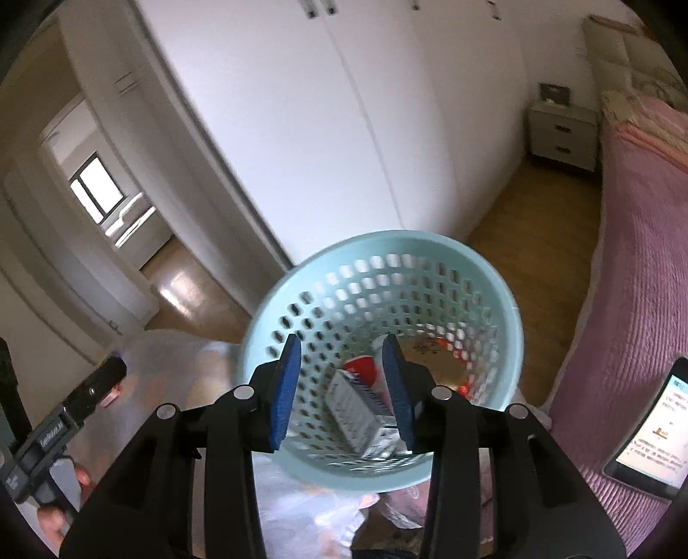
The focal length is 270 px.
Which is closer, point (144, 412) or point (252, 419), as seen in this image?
point (252, 419)

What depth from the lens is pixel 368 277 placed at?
0.34 m

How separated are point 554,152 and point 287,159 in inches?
69.37

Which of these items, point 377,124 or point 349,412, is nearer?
point 349,412

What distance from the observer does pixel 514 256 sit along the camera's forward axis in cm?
103.3

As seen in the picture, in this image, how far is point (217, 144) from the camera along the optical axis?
38.8 centimetres

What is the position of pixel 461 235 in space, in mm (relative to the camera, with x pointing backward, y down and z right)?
(-1150, -208, 554)

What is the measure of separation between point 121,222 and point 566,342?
525.3cm

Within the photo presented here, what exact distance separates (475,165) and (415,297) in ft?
3.23

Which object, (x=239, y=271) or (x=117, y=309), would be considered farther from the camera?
(x=117, y=309)

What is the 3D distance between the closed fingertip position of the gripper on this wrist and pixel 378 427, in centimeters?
18.2

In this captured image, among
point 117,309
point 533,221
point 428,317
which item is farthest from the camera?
point 117,309

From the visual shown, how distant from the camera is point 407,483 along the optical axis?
0.14 meters

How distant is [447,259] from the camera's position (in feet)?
0.89

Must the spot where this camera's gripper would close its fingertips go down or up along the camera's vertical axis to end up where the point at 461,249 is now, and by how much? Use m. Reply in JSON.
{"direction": "up", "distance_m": 0.067}

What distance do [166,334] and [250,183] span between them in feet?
1.01

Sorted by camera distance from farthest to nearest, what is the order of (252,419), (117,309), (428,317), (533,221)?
1. (117,309)
2. (533,221)
3. (428,317)
4. (252,419)

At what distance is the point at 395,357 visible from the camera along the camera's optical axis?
101 mm

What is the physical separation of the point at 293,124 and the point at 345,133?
0.473ft

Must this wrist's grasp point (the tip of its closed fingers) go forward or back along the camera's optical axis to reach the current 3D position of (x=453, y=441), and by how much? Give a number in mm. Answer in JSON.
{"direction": "back", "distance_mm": 75}

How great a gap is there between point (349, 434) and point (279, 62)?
0.65 m

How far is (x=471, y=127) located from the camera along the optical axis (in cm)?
88.8

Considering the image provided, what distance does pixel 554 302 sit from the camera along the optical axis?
2.645 ft

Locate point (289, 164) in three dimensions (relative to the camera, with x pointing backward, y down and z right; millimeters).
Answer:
(-499, -234, -111)

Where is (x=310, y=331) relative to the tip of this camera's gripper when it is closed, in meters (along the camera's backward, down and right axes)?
(-0.219, 0.033, -0.046)

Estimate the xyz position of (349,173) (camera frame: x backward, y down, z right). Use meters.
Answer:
(-0.612, -0.258, 0.015)

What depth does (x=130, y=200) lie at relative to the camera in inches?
134.97
